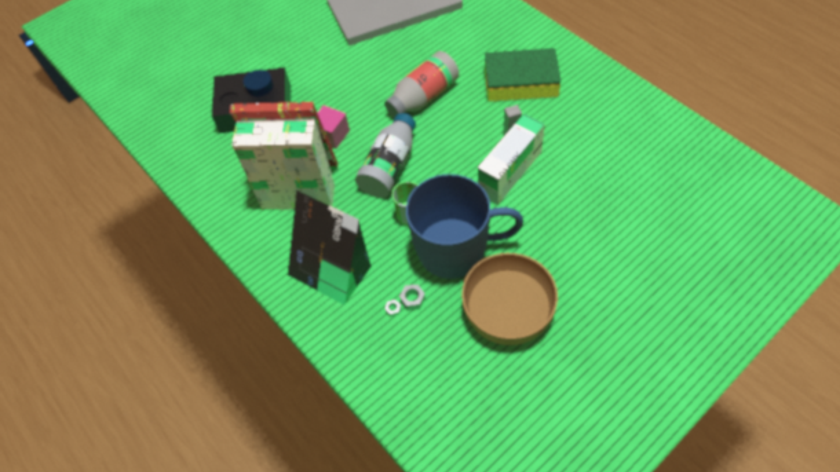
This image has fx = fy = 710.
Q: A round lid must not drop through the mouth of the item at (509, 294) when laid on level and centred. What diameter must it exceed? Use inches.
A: 4.0
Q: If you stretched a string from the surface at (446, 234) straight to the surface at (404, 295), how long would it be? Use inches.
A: 3.9
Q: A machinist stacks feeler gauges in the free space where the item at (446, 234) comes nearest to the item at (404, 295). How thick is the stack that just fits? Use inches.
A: 1.0
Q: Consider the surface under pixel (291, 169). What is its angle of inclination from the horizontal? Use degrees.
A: 90
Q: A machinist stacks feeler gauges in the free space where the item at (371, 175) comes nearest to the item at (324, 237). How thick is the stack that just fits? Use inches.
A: 3.3
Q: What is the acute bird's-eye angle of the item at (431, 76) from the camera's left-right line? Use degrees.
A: 45
